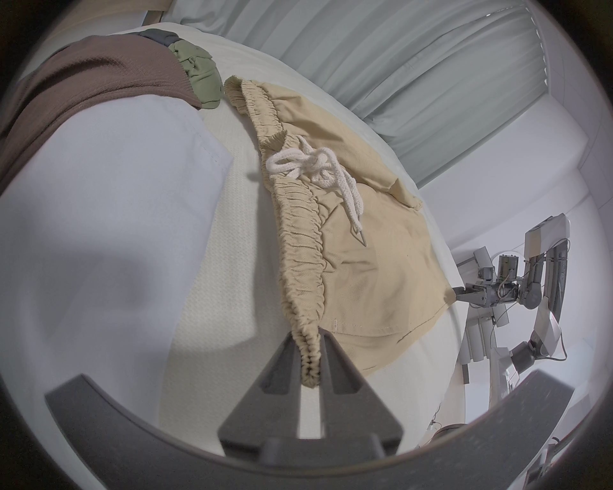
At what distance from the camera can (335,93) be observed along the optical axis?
2.947ft

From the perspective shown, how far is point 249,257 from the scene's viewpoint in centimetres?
9.9

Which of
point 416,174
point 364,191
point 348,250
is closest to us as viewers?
point 348,250

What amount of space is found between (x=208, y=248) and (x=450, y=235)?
7.874ft

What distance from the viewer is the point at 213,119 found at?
13.0 cm

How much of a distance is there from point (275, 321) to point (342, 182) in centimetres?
11.2

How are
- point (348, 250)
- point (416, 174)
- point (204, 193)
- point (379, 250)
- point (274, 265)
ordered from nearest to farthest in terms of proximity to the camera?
point (204, 193) → point (274, 265) → point (348, 250) → point (379, 250) → point (416, 174)

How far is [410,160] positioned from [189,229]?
6.632ft

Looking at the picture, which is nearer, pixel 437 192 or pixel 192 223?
pixel 192 223

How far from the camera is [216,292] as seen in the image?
78 millimetres

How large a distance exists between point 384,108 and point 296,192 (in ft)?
4.913

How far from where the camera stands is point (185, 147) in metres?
0.074

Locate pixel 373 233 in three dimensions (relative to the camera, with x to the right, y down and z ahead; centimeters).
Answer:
(7.1, -1.3, 16.9)

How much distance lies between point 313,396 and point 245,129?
23.9cm

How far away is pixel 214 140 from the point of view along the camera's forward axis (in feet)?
0.338

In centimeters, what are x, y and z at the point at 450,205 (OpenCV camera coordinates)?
(170.4, -48.2, 154.8)

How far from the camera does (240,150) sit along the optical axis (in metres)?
0.134

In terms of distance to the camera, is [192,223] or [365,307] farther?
[365,307]

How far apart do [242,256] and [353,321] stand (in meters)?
0.090

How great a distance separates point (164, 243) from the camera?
2.24 inches

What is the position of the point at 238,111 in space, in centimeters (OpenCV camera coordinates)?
(-8.3, -16.4, 15.9)

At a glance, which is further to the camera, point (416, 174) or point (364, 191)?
point (416, 174)

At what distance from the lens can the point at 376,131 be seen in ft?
3.780
